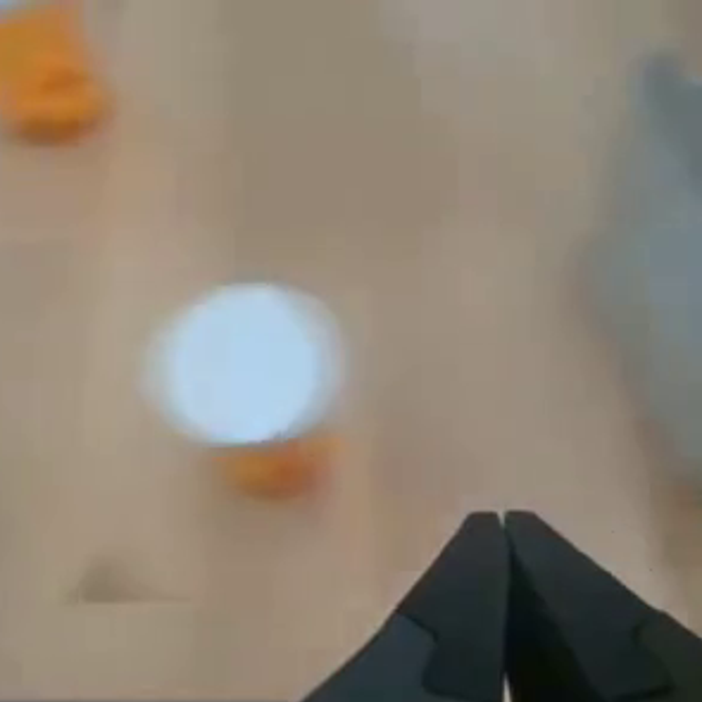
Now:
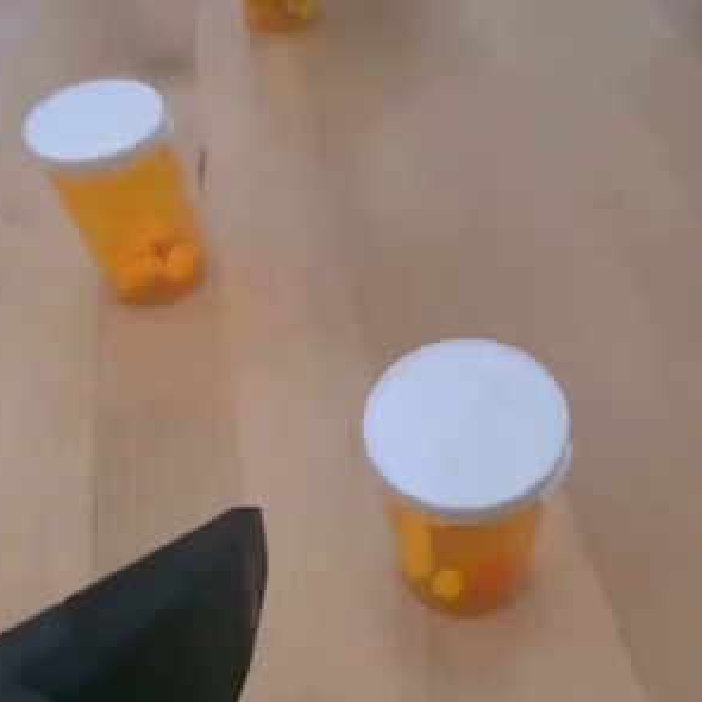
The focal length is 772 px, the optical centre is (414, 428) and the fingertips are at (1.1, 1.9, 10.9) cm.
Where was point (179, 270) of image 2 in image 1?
[66, 114]
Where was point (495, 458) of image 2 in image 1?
[255, 403]
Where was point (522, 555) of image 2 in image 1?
[311, 464]
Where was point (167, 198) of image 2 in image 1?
[58, 47]
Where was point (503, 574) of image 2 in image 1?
[288, 477]
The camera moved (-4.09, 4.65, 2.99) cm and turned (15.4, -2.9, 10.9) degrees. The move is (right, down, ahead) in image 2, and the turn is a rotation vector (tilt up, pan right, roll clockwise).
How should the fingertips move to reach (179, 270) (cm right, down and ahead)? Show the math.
Match in image 1: (66, 114)
Lens distortion: small
With the camera's turn undone = (66, 114) rotated by (-15.4, 2.9, -10.9) degrees = (100, 400)
Disparity in y = 400 - 270 = 130 px
Pixels from centre = 400 - 428 = -28 px
Depth = (focal length * move down - pixels from centre * move ahead) / disparity = (772 * 4.65 - (-28) * 2.99) / 130 = (3589.8 - (-83.72)) / 130 = 3673.52 / 130 = 28.3 cm
Right of the camera = (x - centre x) * depth / focal length = (179 - 414) * 28.3 / 772 = -8.6 cm
Down from the camera = (y - centre y) * depth / focal length = (270 - 428) * 28.3 / 772 = -5.8 cm
From the fingertips = (right, down, depth) - fingertips = (-8.6, -5.8, 28.3) - (1.1, 1.9, 10.9) = (-9.7, -7.7, 17.4) cm
If I closed now, would that point be between the fingertips? no
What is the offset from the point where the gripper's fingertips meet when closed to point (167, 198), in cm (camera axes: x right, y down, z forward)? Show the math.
Match in image 1: (58, 47)
Lens distortion: small
With the camera's turn undone = (58, 47) rotated by (-15.4, 2.9, -10.9) degrees = (89, 345)
Disparity in y = 345 - 198 = 147 px
Pixels from centre = 345 - 428 = -83 px
Depth = (focal length * move down - pixels from centre * move ahead) / disparity = (772 * 4.65 - (-83) * 2.99) / 147 = (3589.8 - (-248.17)) / 147 = 3837.97 / 147 = 26.1 cm
Right of the camera = (x - centre x) * depth / focal length = (167 - 414) * 26.1 / 772 = -8.4 cm
Down from the camera = (y - centre y) * depth / focal length = (198 - 428) * 26.1 / 772 = -7.8 cm
From the fingertips = (right, down, depth) - fingertips = (-8.4, -7.8, 26.1) - (1.1, 1.9, 10.9) = (-9.5, -9.7, 15.2) cm
If I closed now, would that point be between the fingertips? no
